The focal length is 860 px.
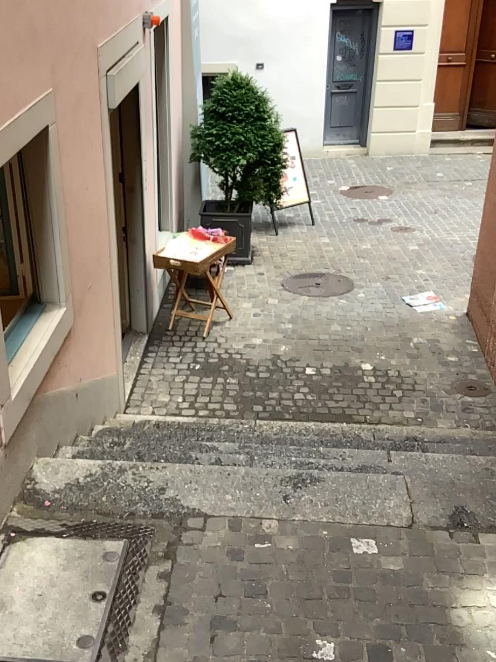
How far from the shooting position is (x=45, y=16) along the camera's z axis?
12.9 ft

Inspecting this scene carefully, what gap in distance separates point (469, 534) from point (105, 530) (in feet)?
4.95

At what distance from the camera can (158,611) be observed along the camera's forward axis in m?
3.15

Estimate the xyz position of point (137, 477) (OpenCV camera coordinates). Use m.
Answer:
(-0.51, 0.67, 3.94)

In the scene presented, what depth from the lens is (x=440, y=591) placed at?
327cm

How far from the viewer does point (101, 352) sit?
478 centimetres

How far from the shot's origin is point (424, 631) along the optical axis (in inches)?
121

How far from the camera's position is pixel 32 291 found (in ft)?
13.2

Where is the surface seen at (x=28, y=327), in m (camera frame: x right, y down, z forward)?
(-1.01, -0.01, 3.92)

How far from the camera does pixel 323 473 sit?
400 cm

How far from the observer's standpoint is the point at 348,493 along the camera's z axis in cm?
386

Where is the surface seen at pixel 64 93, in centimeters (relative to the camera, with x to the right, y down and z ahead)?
(-91, -119, 428)

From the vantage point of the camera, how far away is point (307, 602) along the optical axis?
321 cm

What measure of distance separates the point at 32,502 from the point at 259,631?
1.23 metres
